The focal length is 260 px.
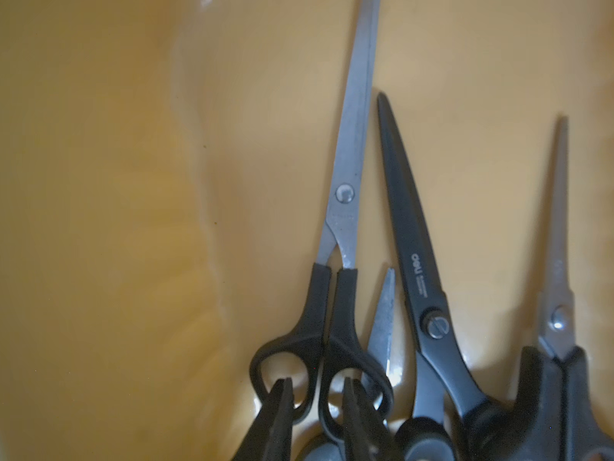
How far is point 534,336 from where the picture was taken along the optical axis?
0.287 feet

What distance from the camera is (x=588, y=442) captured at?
77 millimetres

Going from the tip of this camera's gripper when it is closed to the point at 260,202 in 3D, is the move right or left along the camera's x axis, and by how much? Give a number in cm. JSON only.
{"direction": "left", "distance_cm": 2.4}

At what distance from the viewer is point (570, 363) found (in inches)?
3.13

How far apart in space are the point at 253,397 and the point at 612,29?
17.6 centimetres

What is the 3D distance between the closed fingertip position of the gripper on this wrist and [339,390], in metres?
0.011

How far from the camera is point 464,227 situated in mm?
93

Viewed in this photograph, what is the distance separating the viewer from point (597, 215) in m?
0.085

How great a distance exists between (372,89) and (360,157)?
23 millimetres

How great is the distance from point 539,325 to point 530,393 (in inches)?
0.85

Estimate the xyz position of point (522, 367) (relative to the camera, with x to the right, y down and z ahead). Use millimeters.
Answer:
(77, 45, 86)

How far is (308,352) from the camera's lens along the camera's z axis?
0.098 meters

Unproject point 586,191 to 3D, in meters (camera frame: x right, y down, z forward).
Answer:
(0.100, -0.013, 0.086)

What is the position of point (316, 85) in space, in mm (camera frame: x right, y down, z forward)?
(4, -49, 93)

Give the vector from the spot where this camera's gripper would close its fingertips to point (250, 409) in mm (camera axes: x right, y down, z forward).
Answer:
(-29, 17, 12)

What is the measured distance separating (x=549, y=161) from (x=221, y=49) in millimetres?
123

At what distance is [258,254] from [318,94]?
6.0 centimetres

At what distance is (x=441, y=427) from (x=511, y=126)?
10.6 centimetres

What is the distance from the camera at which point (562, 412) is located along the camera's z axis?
0.078 metres

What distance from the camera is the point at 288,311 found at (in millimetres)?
102

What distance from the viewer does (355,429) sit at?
64 mm
